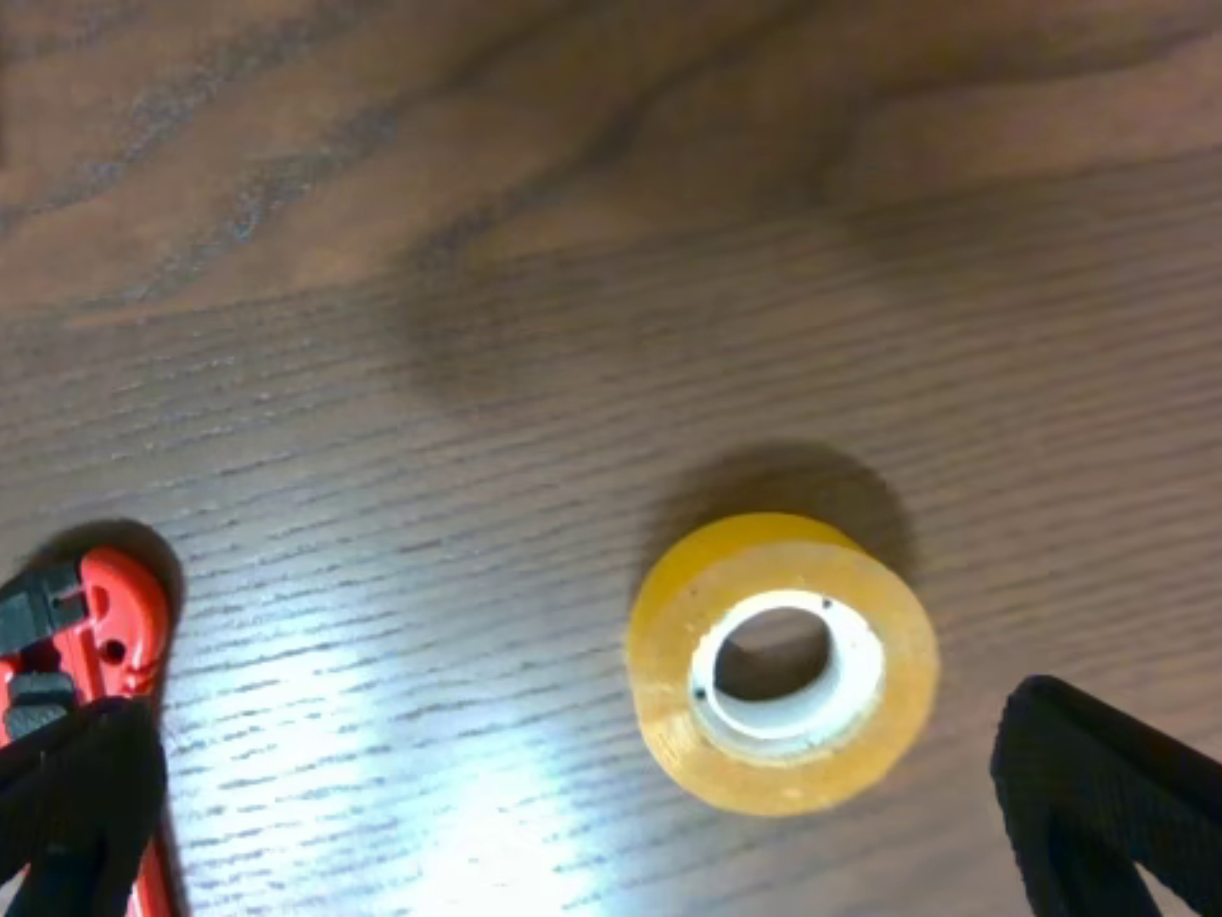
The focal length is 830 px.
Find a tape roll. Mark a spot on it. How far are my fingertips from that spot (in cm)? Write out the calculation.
Where the fingertips would meet: at (550, 758), depth: about 9.5 cm
Tape roll: at (777, 755), depth: about 15.7 cm
Forward = object depth - fingertip depth = 15.7 - 9.5 = 6.2 cm
Right of the fingertips: about 4.3 cm
Down from the fingertips: about 2.2 cm
Straight-line distance = sqrt(forward^2 + right^2 + down^2) = sqrt(6.2^2 + 4.3^2 + 2.2^2) = 7.9 cm
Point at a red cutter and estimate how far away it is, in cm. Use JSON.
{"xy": [70, 632], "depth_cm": 15.7}
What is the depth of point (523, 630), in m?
0.167
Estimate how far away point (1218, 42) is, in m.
0.147
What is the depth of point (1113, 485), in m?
0.163
